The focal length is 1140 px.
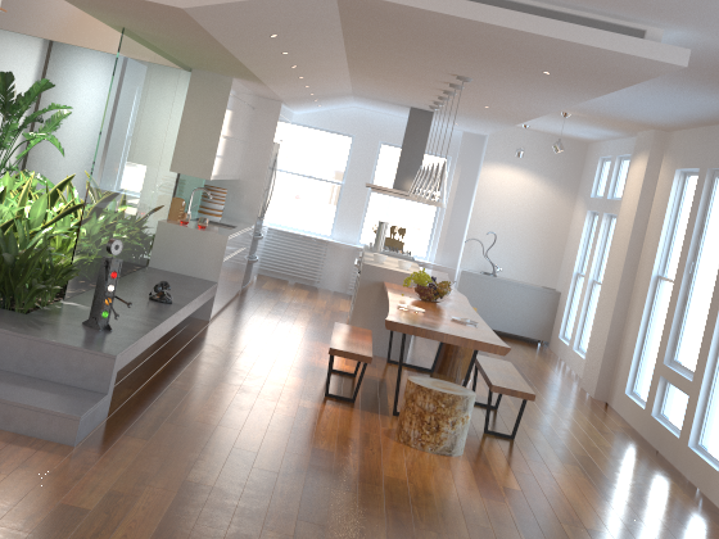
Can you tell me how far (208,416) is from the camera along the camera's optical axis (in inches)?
276

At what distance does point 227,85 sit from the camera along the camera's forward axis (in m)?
10.5

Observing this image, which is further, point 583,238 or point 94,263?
point 583,238

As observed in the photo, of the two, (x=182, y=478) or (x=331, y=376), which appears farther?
(x=331, y=376)

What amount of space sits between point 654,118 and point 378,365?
10.9ft

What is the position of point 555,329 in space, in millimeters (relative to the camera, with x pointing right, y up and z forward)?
(2489, -750, 14662)

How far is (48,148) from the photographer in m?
11.2

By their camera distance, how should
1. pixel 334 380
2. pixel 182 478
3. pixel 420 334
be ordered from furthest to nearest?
pixel 334 380 → pixel 420 334 → pixel 182 478

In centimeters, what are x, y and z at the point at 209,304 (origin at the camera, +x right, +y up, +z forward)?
(-140, -33, 1065)

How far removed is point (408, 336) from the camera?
429 inches

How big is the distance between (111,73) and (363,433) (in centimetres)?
530

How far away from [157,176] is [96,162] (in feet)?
7.76

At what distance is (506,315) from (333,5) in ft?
29.8

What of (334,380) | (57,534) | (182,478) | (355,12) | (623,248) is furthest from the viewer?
(623,248)

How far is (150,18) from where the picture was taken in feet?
21.5

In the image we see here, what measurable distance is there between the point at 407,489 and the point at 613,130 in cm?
689

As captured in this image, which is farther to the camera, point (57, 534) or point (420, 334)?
point (420, 334)

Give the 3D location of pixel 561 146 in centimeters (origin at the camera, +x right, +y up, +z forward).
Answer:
(204, 124, 1147)

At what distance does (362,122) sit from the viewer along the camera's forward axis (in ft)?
51.0

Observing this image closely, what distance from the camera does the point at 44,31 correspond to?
1101 centimetres

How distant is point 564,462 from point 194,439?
290 centimetres

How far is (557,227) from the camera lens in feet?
49.6

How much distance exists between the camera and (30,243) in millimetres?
7609
